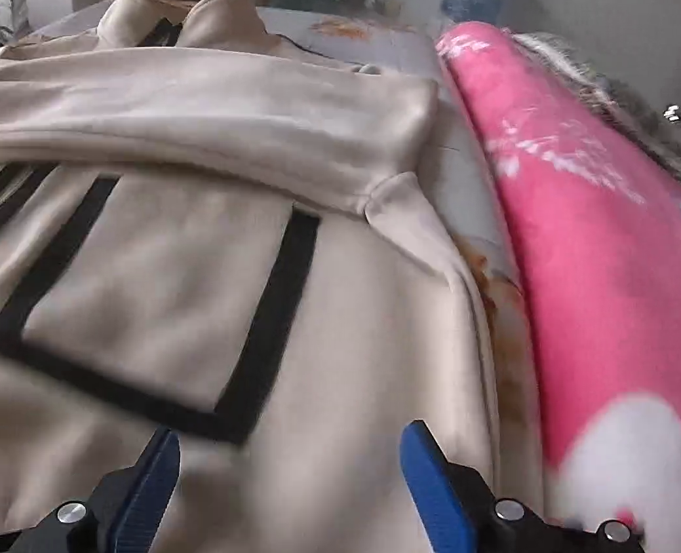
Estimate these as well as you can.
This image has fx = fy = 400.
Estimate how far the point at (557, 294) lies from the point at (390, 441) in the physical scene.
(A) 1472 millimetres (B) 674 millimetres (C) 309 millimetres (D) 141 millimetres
D
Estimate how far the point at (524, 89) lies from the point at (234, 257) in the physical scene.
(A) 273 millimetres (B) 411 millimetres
B
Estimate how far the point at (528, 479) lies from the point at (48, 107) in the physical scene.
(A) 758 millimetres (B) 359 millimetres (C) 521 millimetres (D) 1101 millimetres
B
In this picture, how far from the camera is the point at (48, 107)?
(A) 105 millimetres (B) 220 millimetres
B
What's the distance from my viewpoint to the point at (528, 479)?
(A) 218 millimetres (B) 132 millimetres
B
